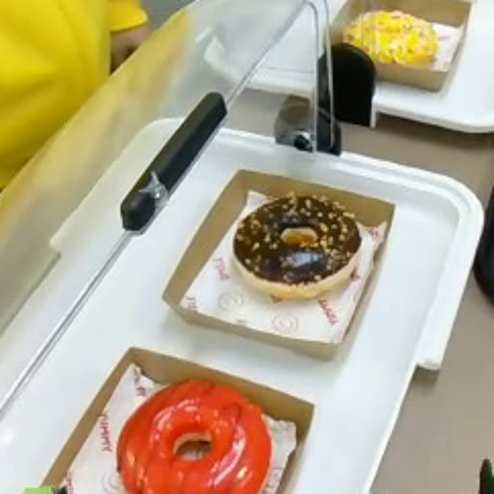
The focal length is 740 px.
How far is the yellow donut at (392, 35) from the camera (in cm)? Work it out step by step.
True size ≈ 9.1 cm
Edge pixels: (345, 32), (435, 41)
Apparent size = sqrt((435 - 345)^2 + (41 - 32)^2) = 90 px
Distance from the camera = focal length * true size / apparent size = 740 * 9.1 / 90 = 74.8 cm
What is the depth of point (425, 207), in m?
0.576
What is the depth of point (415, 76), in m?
0.680
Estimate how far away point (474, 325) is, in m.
0.507
